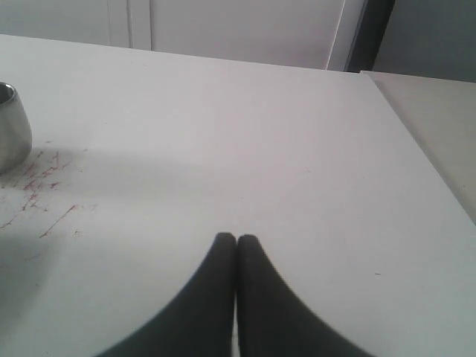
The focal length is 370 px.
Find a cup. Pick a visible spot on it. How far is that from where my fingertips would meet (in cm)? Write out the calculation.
Where the fingertips would meet: pixel (235, 259), depth ≈ 12.0 cm
Cup: pixel (11, 126), depth ≈ 36.6 cm
Ahead = object depth − fingertip depth = 36.6 − 12.0 = 24.6 cm
Right of the fingertips ≈ -22.2 cm
Down from the fingertips ≈ -6.7 cm
Straight-line distance = √(ahead² + right² + down²) = √(24.6² + (-22.2)² + (-6.7)²) = 33.8 cm
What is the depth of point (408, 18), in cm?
103.9
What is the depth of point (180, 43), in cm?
101.1
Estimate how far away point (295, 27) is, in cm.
102.3
